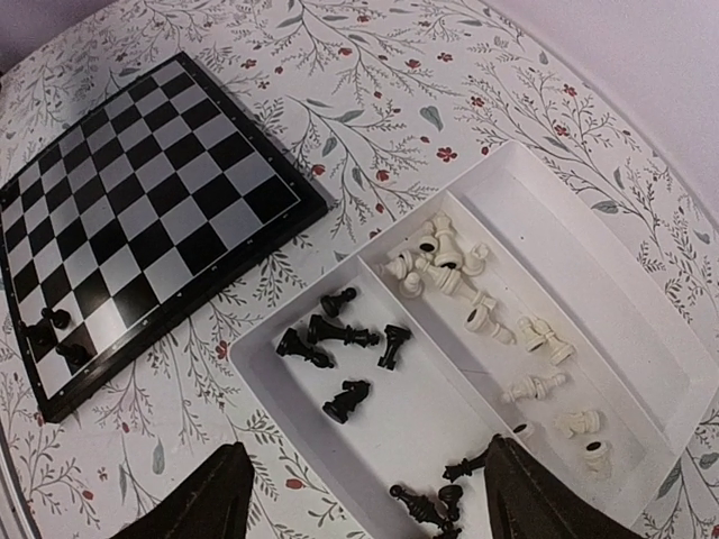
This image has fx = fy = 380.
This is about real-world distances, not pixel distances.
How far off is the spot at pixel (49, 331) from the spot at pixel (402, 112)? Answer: About 36 cm
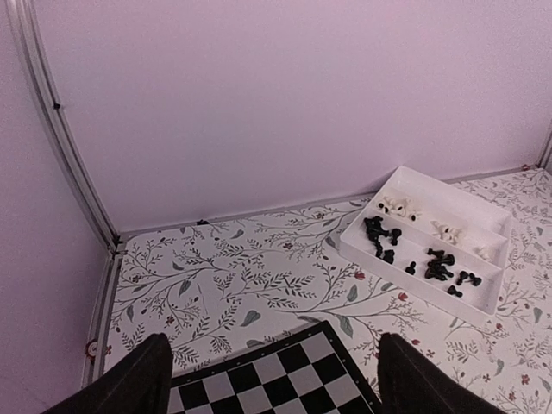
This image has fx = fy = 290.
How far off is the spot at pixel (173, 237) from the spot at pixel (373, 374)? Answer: About 40 cm
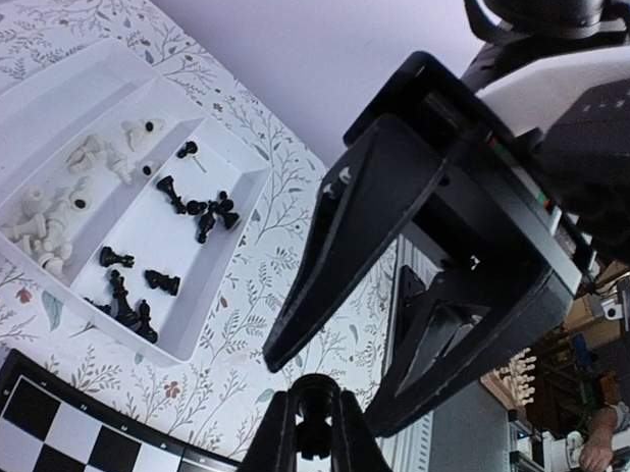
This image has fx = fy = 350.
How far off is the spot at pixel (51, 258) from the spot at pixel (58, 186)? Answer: About 7 cm
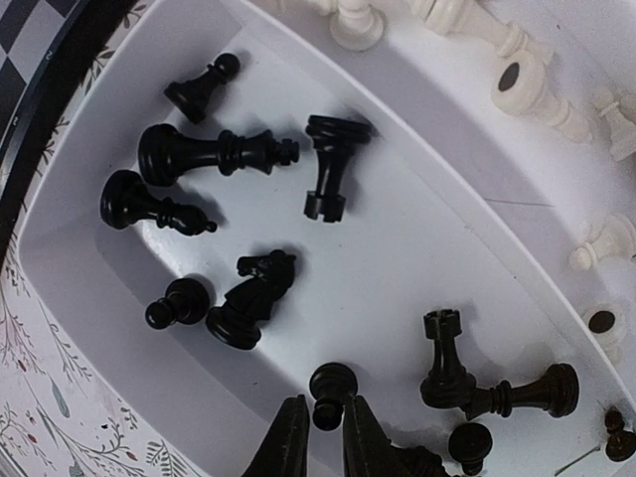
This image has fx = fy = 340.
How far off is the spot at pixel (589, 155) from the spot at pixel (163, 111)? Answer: About 14 cm
